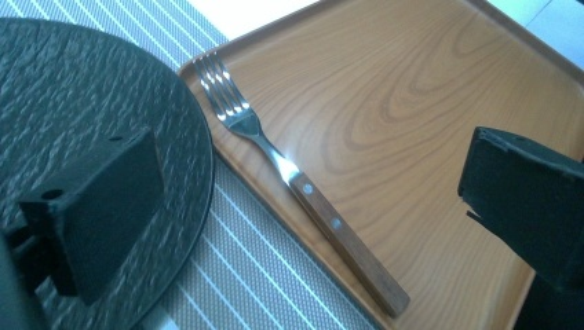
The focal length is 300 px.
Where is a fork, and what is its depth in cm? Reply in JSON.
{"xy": [230, 105], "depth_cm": 21.1}
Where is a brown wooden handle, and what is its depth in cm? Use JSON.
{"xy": [386, 292], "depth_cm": 16.9}
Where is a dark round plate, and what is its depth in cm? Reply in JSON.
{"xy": [88, 88], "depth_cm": 18.4}
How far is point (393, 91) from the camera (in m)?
0.257
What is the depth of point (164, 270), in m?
0.140
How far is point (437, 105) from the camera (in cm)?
26.2
